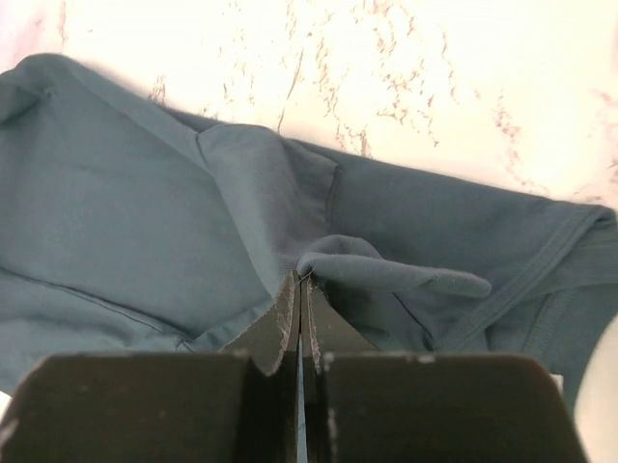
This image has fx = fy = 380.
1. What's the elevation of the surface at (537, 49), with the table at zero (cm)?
0.0 centimetres
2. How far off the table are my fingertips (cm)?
12.1 centimetres
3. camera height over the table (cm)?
26.0 centimetres
